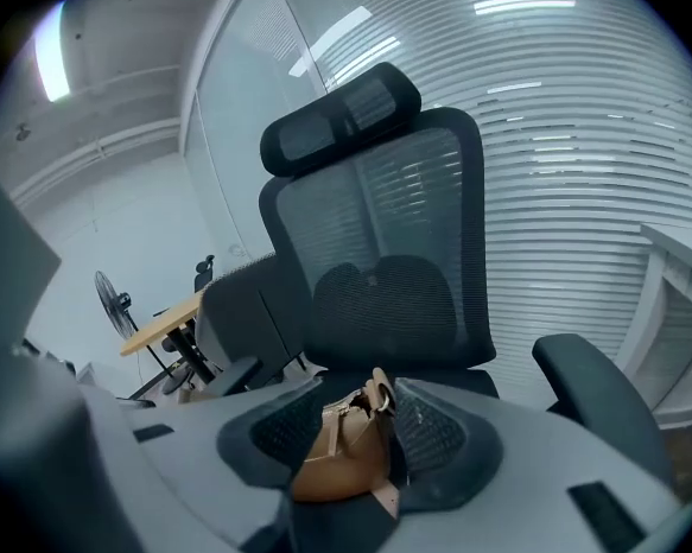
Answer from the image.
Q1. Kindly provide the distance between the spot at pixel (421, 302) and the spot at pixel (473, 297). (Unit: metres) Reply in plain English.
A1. Straight-line distance, the spot at pixel (421, 302) to the spot at pixel (473, 297): 0.097 metres.

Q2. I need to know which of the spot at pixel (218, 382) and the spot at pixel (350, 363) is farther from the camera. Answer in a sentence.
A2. Ranking the spot at pixel (218, 382) and the spot at pixel (350, 363) by depth, the farther comes out as the spot at pixel (350, 363).

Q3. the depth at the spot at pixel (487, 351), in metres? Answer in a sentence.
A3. The image puts the spot at pixel (487, 351) at a depth of 0.300 metres.

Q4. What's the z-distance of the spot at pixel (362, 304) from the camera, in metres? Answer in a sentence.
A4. The distance between the lens and the spot at pixel (362, 304) is 0.385 metres.

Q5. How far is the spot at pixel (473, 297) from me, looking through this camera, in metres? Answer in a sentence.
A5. The camera is separated from the spot at pixel (473, 297) by 0.286 metres.

